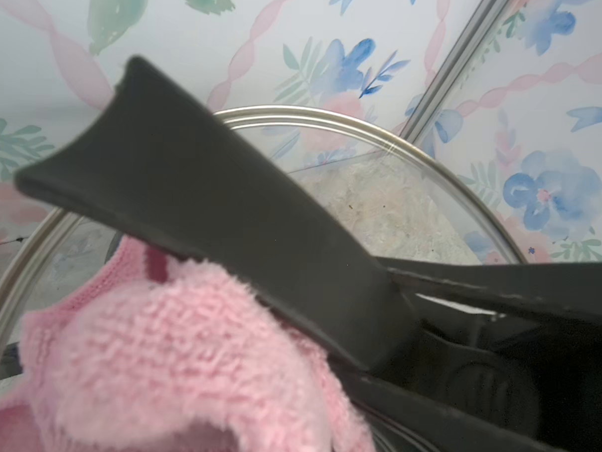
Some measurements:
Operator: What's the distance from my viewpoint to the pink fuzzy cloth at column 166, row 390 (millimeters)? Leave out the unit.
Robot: 55
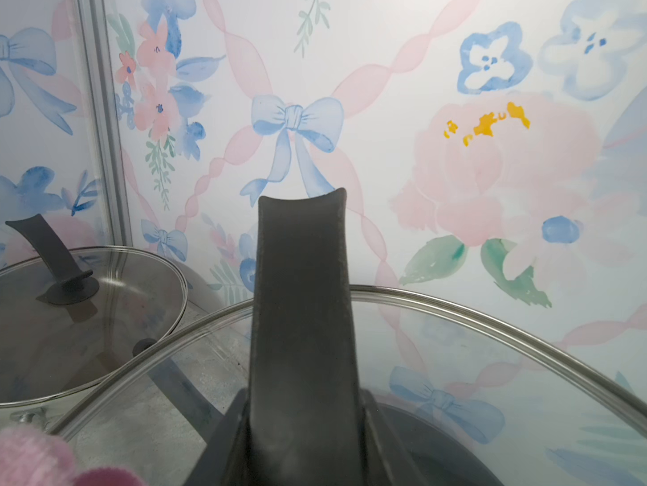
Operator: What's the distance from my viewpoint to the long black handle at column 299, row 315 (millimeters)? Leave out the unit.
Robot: 96
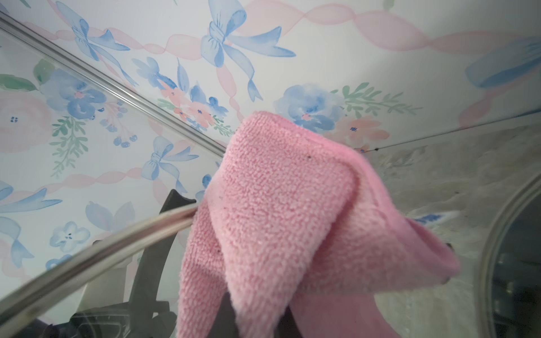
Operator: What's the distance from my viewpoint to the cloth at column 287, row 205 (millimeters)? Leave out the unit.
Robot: 76
